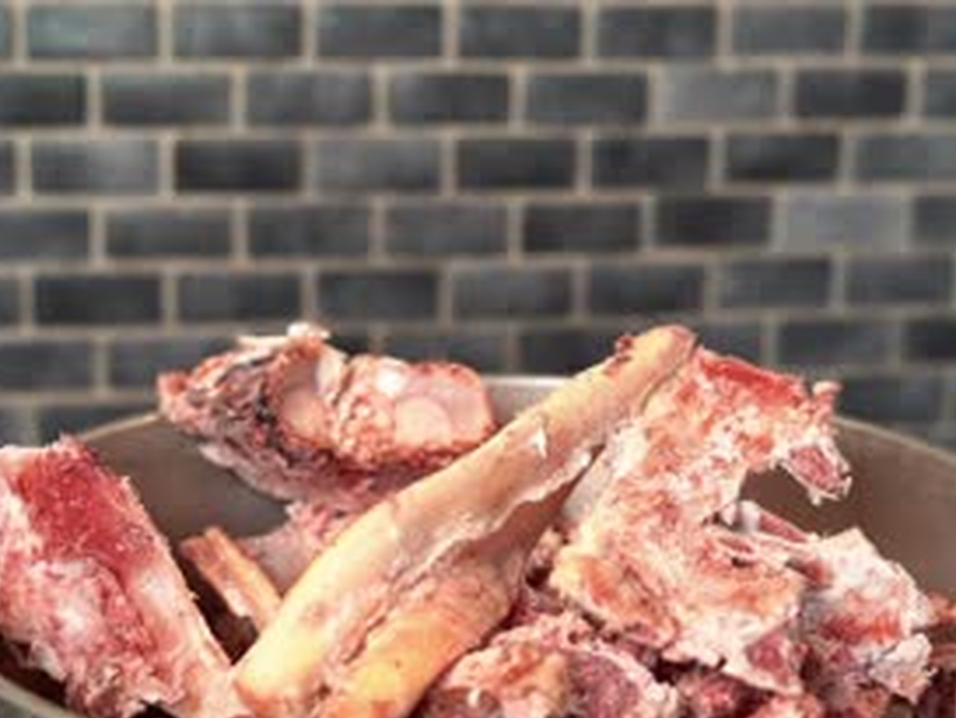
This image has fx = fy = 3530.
The segment joining the red raw meat located at (684, 509) and the raw beef bone located at (435, 565) has a length of 6.9 cm.
Taking depth into account, the spot at pixel (442, 663) and the spot at pixel (751, 611) are 7.9 cm apart.
The image puts the red raw meat located at (684, 509) at a depth of 92.3 cm.
Looking through the camera, the raw beef bone located at (435, 565) is about 90.2 cm away.
